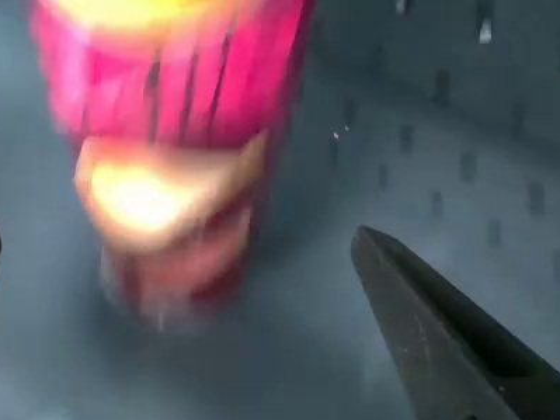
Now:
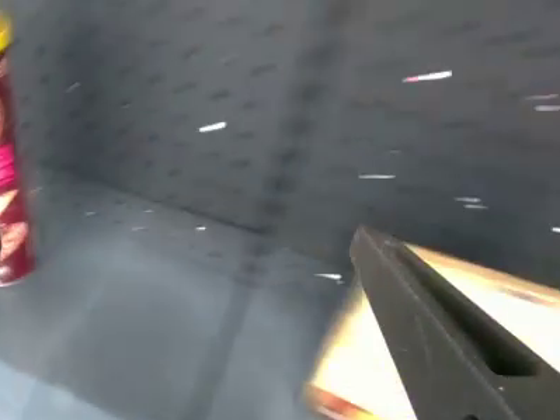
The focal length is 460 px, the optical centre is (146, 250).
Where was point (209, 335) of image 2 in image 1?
out of view
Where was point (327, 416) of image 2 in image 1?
out of view
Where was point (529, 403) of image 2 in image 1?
on the gripper
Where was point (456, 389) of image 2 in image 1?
on the gripper
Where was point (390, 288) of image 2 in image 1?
on the gripper
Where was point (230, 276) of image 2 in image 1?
out of view
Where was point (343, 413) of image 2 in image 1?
out of view
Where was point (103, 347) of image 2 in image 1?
out of view
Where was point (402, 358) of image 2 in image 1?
on the gripper
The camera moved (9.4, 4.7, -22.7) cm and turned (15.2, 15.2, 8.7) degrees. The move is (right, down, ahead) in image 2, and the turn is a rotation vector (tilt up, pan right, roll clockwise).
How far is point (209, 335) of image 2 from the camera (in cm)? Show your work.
In image 1: out of view, so can't triangulate
Depth by eye ≈ 40.1 cm
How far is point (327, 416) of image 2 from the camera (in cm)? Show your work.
In image 1: out of view, so can't triangulate
Depth by eye ≈ 35.1 cm
